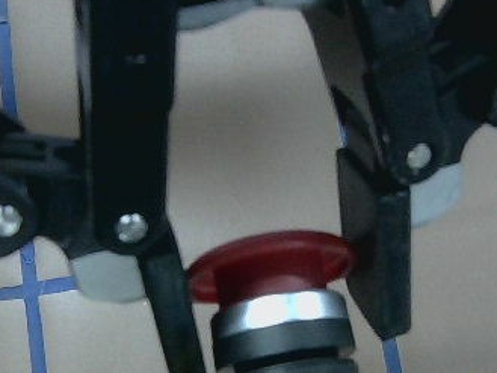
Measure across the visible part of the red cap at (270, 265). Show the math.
Actual size ≈ 1.2 cm
Endpoints: (264, 233), (276, 293)
Size in the image = √((276 − 264)² + (293 − 233)²) = 61 px
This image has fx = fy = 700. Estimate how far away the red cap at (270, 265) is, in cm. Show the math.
Distance from the camera = focal length × actual size ÷ size in the image = 700 × 1.2 ÷ 61 = 13.8 cm
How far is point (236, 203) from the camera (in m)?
0.500
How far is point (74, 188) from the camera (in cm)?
11.6
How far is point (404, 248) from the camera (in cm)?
14.0
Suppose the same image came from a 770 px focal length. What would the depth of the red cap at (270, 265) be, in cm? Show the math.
Distance from the camera = focal length × actual size ÷ size in the image = 770 × 1.2 ÷ 61 = 15.1 cm
